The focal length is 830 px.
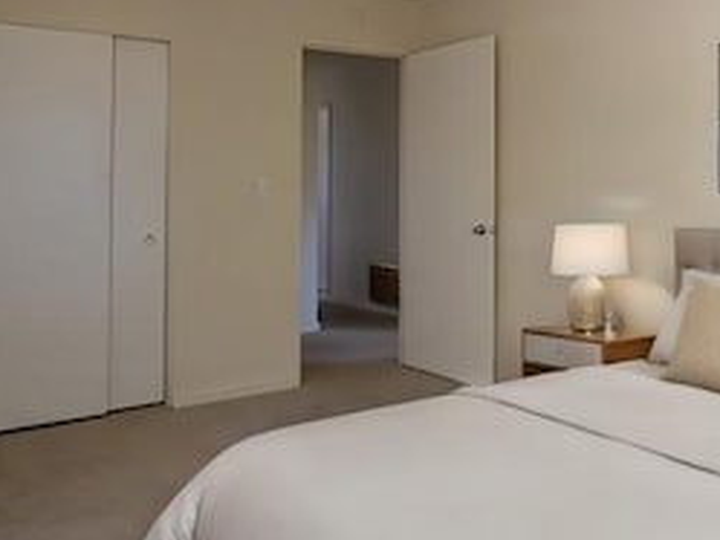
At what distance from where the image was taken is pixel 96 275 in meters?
4.58

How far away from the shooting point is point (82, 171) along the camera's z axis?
4478 millimetres

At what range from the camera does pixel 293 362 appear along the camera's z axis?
5.21 metres

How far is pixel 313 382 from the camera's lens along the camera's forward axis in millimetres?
5326

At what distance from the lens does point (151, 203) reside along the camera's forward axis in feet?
15.4

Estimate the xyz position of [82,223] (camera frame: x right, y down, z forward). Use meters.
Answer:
(-1.48, -0.27, 4.51)

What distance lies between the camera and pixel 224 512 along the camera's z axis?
7.27 feet

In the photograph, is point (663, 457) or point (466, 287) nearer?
point (663, 457)

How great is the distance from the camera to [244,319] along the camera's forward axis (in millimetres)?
5050

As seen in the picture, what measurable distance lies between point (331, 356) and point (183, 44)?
2.53m

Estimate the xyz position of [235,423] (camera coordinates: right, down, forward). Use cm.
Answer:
(-64, 78, 445)

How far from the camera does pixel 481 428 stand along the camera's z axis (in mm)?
2411

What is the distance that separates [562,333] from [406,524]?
235 centimetres

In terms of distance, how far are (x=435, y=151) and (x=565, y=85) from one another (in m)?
1.15

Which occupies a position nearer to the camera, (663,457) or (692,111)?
(663,457)

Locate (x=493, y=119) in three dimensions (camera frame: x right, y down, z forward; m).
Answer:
(0.81, -0.91, 4.85)

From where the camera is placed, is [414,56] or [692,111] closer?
[692,111]

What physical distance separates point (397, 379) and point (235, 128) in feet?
6.18

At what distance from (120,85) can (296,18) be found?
1.18 metres

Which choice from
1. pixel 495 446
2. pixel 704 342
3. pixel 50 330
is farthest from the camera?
pixel 50 330

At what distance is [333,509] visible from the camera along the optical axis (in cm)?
192

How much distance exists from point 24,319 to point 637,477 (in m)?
3.40

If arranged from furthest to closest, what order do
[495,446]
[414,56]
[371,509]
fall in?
1. [414,56]
2. [495,446]
3. [371,509]
